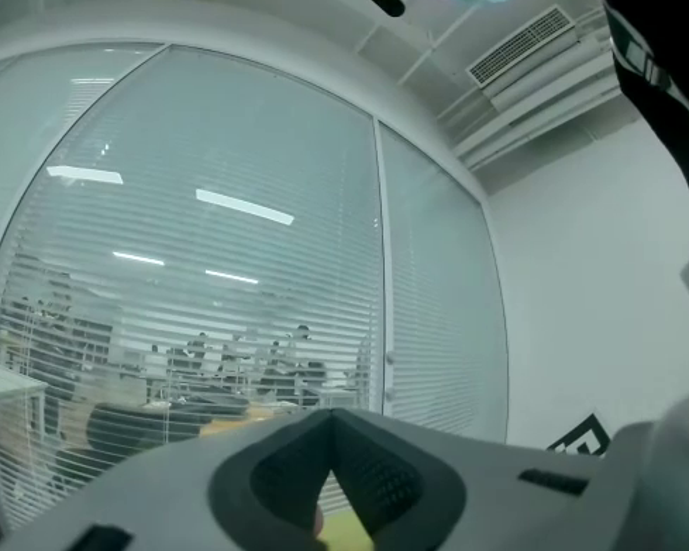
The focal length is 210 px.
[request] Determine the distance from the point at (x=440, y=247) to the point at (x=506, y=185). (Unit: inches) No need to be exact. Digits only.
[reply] 51
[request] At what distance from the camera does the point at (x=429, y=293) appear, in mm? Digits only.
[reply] 762
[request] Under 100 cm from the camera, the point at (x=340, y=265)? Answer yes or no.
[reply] Yes
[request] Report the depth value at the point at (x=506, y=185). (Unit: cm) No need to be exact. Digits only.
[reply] 152
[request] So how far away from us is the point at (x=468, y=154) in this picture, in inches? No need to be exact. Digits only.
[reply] 60
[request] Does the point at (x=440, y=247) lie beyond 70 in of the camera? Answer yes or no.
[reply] No
